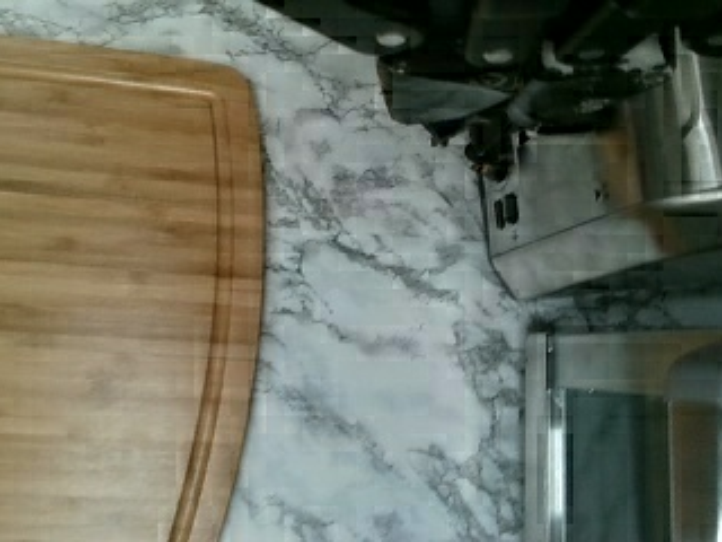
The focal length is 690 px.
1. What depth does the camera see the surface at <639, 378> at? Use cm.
30.4 cm
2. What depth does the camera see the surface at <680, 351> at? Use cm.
28.1 cm
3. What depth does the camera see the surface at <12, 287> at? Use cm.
36.2 cm
